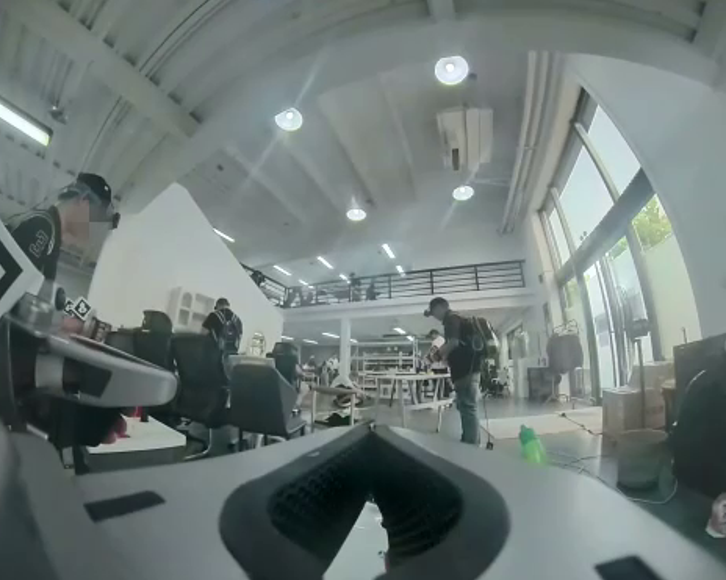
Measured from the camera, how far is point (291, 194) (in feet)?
22.986

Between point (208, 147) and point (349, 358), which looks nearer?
point (208, 147)

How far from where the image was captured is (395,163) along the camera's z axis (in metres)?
5.977

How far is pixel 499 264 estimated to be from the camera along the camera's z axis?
19.442ft

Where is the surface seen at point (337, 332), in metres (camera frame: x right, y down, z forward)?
(-0.841, 1.357, 7.470)

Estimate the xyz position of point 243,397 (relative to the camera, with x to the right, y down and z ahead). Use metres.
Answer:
(-0.734, 0.643, 1.261)

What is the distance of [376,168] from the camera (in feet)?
20.198

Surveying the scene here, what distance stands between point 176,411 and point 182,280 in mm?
2791

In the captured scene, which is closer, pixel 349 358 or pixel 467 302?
pixel 467 302

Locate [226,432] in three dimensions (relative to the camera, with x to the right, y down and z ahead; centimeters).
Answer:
(-136.6, 137.1, 190.3)

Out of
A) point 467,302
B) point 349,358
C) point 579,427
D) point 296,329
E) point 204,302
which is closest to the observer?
point 579,427

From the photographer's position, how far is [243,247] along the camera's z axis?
8.746 metres

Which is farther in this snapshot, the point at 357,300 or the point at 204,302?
the point at 357,300

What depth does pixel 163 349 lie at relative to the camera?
4.868ft

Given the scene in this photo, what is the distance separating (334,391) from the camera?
1.520 metres

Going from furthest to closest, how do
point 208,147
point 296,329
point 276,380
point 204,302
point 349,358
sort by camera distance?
1. point 296,329
2. point 349,358
3. point 204,302
4. point 208,147
5. point 276,380

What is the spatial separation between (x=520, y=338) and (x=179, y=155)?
735.4cm

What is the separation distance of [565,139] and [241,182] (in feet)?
25.475

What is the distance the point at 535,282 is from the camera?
16.357 ft

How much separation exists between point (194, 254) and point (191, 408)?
130.04 inches

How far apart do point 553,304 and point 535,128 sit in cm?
353.4

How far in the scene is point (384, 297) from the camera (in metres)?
7.123

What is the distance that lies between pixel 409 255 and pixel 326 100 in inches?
184.59
